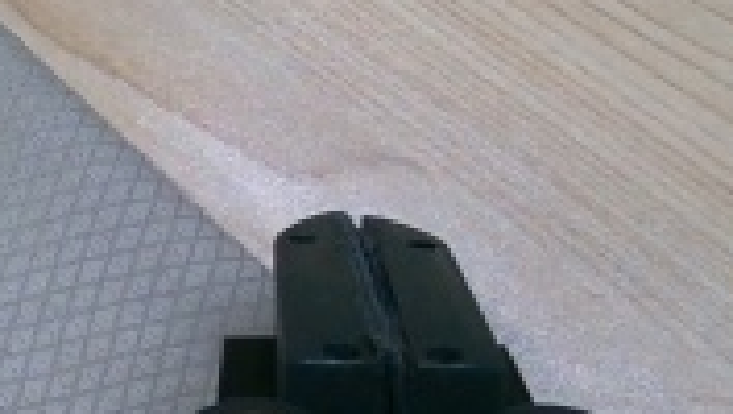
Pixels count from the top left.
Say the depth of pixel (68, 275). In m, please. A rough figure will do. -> ~0.11 metres.
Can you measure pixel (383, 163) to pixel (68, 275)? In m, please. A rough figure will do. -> ~0.05 metres.
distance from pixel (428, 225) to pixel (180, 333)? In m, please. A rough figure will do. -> ~0.04 metres.
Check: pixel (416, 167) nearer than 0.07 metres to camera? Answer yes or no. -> No.
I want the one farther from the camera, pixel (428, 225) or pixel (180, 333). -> Pixel (428, 225).
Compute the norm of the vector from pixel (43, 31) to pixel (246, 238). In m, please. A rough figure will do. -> ~0.05 metres.
